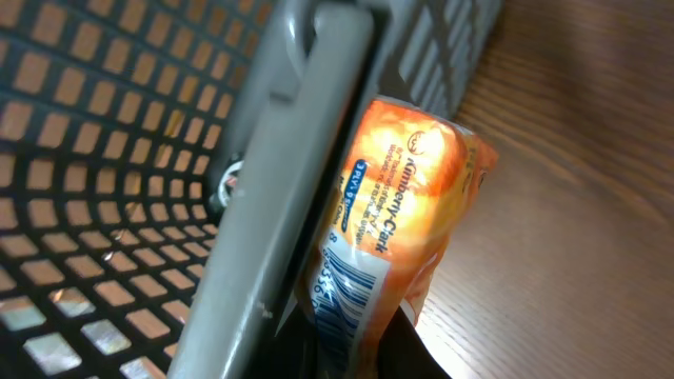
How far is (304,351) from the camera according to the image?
0.221 feet

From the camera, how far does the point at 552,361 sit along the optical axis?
10.59 inches

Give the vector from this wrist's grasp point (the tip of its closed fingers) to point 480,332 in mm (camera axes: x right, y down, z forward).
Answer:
(122, 89, 198)

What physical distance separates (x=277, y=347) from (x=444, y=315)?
275 mm

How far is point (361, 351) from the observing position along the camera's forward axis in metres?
0.070

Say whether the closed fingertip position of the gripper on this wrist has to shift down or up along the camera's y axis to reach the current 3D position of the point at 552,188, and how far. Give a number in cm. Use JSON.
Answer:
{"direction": "up", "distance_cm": 3.5}

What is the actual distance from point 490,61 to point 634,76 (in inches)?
4.32

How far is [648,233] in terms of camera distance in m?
0.255

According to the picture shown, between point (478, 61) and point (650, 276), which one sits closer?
point (650, 276)

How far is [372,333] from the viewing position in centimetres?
7.0

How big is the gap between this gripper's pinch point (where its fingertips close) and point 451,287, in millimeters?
241

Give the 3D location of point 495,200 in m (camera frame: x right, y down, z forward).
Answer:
(0.138, 0.009, 0.301)

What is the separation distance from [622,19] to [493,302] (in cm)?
25.7

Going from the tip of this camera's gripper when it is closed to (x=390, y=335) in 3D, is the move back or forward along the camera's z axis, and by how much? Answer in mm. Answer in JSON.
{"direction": "back", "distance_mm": 25}

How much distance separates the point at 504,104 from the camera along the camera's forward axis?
1.009 ft

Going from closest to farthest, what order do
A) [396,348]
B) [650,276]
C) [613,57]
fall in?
[396,348] < [650,276] < [613,57]

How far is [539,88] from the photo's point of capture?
0.297 meters

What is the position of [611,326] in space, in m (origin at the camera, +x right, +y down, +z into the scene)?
(0.206, 0.104, 0.257)

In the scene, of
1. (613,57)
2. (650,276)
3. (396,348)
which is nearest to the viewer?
(396,348)

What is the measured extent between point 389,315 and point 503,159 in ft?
0.898

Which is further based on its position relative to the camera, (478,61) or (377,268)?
(478,61)

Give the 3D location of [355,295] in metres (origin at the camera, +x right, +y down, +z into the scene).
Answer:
(0.003, 0.022, 0.070)

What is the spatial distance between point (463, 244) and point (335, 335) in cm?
26.1

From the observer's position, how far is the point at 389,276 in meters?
0.068

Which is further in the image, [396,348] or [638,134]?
[638,134]

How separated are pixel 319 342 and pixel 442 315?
26.3 centimetres

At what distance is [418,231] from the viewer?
2.62 inches
